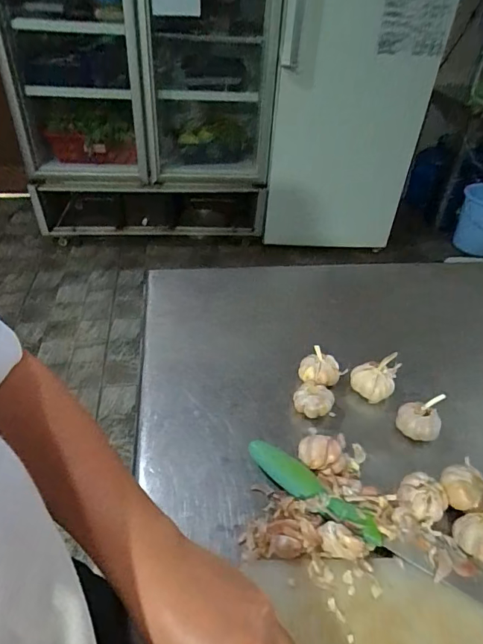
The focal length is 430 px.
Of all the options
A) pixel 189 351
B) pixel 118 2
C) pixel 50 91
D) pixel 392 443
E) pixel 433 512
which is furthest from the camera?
pixel 50 91

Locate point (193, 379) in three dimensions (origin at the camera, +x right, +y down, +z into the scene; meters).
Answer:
(-0.059, 0.071, 0.535)

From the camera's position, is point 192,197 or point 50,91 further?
point 192,197

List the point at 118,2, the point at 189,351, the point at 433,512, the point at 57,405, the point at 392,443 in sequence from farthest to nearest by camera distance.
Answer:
1. the point at 118,2
2. the point at 189,351
3. the point at 392,443
4. the point at 433,512
5. the point at 57,405

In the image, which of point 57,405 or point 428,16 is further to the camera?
point 428,16

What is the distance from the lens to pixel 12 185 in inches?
99.45

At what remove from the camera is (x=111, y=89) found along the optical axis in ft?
6.575

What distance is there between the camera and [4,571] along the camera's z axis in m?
0.176

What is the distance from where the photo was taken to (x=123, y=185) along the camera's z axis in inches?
89.91

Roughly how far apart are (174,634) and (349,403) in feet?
1.095

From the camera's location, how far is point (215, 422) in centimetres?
48.4

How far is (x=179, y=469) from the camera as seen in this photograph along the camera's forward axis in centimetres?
44.3

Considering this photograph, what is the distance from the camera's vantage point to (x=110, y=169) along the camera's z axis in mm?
2183

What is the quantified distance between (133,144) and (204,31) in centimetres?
61.1

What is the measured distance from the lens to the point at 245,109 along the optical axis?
2.247 meters

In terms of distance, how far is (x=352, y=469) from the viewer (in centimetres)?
44.0

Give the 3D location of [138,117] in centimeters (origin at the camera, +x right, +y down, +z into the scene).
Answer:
(-47.8, -94.6, 200.8)

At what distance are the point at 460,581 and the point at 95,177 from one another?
2264 mm

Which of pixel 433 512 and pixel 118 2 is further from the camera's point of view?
pixel 118 2

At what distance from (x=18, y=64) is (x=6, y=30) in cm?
12.5

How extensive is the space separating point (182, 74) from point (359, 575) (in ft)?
7.715

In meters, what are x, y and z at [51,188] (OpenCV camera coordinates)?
(-1.018, -0.718, 2.329)

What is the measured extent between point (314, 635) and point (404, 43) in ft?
8.401
